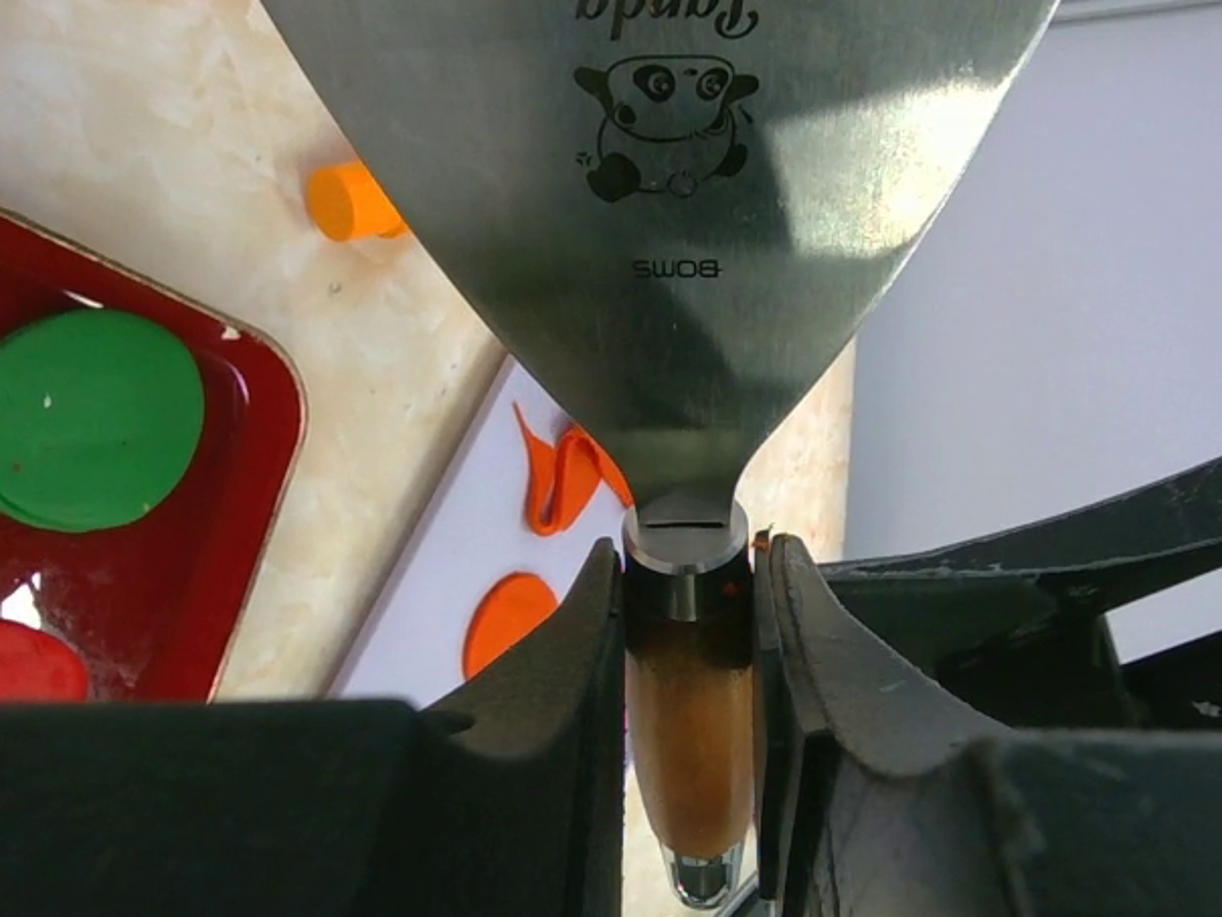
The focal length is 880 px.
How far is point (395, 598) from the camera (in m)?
0.352
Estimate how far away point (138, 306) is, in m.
0.248
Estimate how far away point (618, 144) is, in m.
0.093
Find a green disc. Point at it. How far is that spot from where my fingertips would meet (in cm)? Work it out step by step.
Where the fingertips would meet: at (706, 555), depth: about 14.9 cm
Green disc: at (75, 415), depth: about 23.7 cm
Forward = object depth - fingertip depth = 23.7 - 14.9 = 8.8 cm
Right of the fingertips: about -17.3 cm
Down from the fingertips: about -2.6 cm
Distance = sqrt(forward^2 + right^2 + down^2) = sqrt(8.8^2 + (-17.3)^2 + (-2.6)^2) = 19.6 cm
